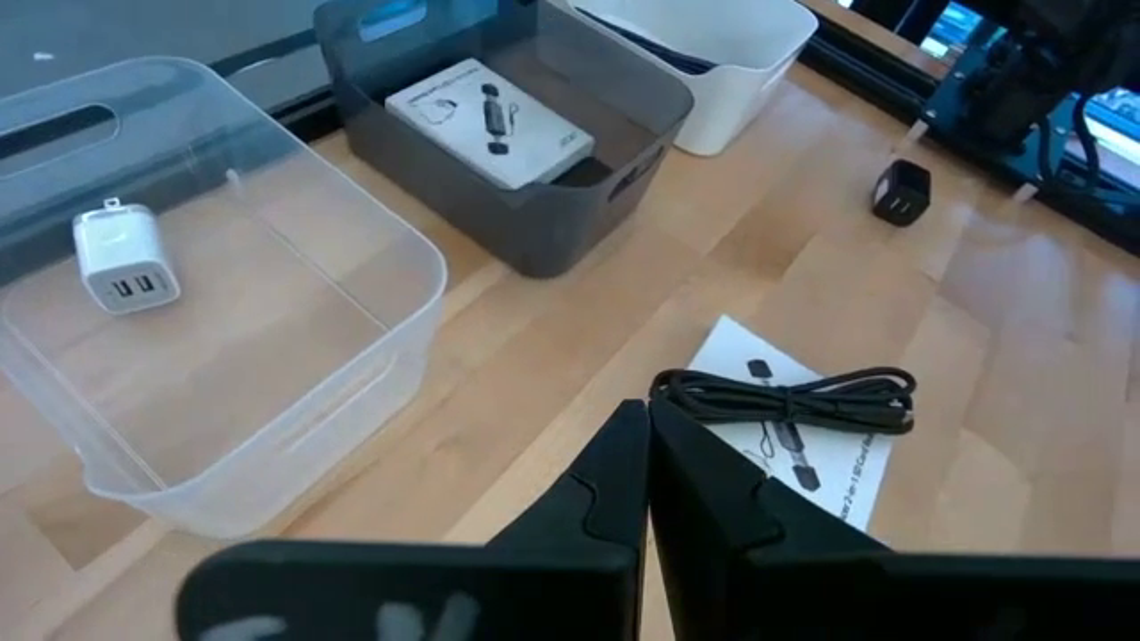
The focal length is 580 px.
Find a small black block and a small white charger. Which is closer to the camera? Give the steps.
Small black block: pixel (903, 191), depth ~ 43.7 cm
Small white charger: pixel (123, 266), depth ~ 25.6 cm
Compare the depths: 25.6 < 43.7
Closer: small white charger
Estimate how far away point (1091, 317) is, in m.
0.441
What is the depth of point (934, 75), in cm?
58.8
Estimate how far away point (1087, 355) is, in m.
0.416
